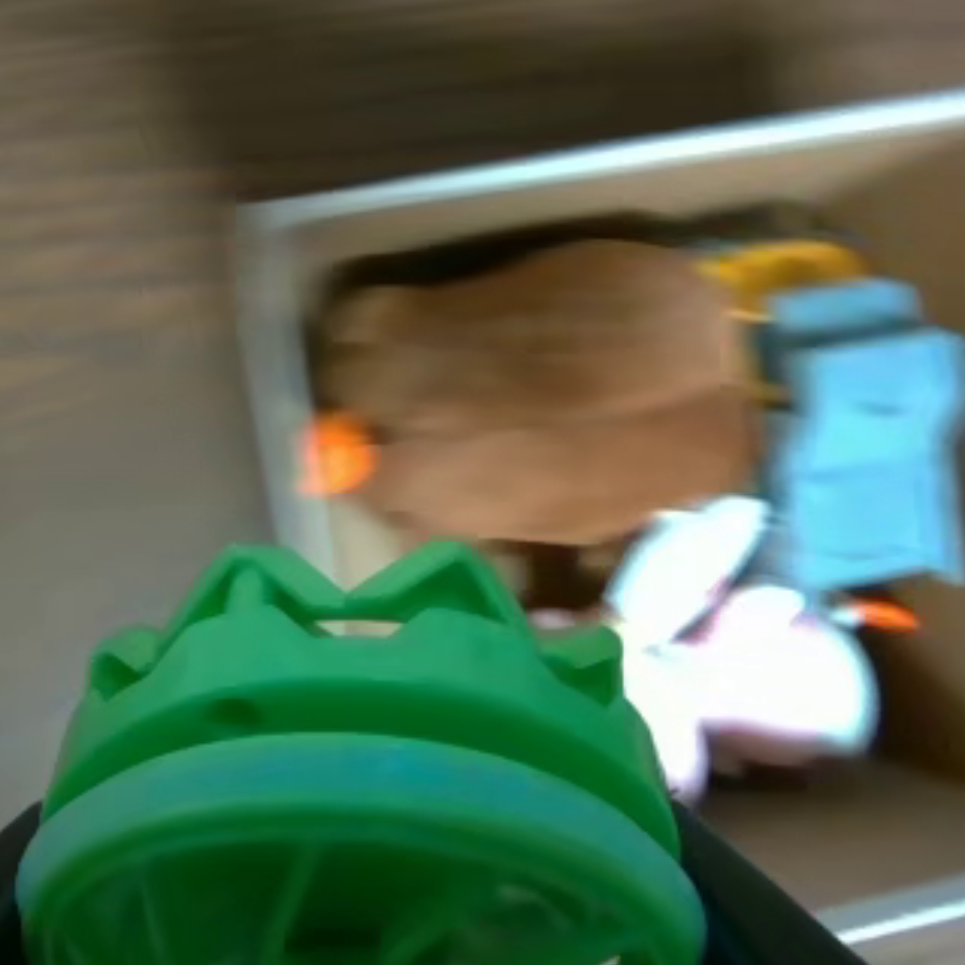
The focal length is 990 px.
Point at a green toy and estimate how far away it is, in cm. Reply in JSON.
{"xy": [349, 863], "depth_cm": 6.6}
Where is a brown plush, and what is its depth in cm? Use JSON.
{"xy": [536, 379], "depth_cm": 23.3}
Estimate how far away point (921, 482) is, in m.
0.259
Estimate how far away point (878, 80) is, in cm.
32.4
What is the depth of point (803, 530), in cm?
25.9
